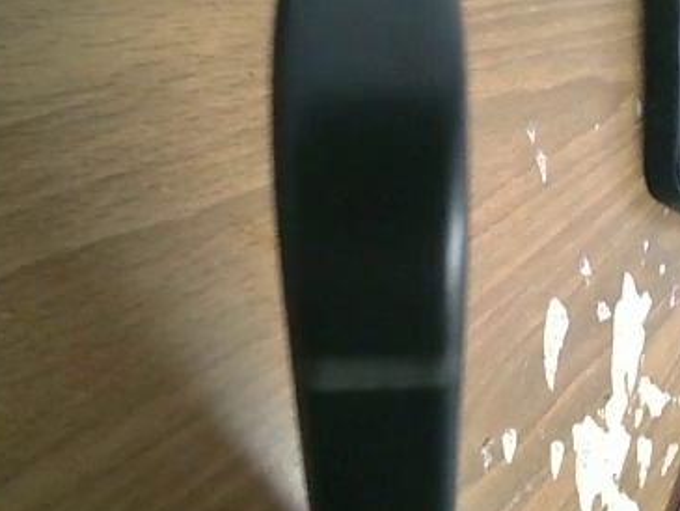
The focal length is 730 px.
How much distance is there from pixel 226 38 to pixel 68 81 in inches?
1.31

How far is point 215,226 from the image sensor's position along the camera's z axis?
0.13 meters

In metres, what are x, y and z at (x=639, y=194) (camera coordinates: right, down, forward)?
(0.113, -0.023, 0.272)

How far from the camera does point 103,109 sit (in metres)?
0.12

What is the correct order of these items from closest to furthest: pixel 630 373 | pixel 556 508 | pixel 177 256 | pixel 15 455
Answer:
pixel 15 455, pixel 177 256, pixel 556 508, pixel 630 373

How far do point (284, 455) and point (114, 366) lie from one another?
1.53 inches

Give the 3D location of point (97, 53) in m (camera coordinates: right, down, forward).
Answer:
(-0.038, -0.031, 0.120)

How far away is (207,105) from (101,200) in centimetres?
2.8

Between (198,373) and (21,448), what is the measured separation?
31 millimetres

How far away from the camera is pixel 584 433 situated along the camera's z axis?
22.5 centimetres

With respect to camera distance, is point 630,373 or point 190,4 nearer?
point 190,4

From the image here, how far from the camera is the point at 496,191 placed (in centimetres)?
20.1

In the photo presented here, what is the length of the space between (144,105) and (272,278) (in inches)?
1.50

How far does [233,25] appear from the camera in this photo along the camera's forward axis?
14.1cm

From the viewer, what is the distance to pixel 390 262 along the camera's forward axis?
0.04 m

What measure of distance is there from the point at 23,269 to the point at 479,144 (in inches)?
4.91

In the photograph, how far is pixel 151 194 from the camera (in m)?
0.12

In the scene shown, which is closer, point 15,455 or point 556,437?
point 15,455

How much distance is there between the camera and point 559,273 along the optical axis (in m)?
0.22

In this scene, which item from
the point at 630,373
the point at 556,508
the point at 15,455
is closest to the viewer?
the point at 15,455

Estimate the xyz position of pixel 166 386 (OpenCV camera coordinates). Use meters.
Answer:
(-0.029, 0.022, 0.122)

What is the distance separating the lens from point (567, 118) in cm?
23.5
